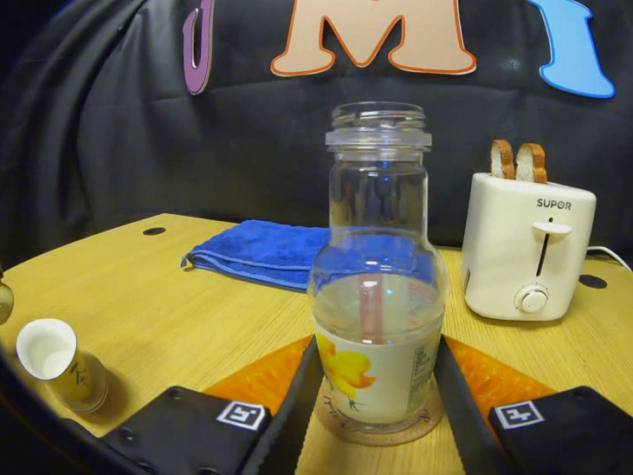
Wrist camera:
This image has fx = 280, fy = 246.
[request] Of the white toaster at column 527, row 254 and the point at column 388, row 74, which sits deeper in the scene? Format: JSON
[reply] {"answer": "point at column 388, row 74"}
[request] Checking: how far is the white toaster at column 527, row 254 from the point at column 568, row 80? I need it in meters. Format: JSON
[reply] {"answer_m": 0.392}
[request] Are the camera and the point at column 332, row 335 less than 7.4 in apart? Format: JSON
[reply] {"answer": true}
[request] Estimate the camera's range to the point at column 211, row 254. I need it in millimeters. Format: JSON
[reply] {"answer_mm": 381}
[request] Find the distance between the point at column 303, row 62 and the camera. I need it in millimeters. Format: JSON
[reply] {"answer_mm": 410}
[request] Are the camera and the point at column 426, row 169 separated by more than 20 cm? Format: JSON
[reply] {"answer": true}
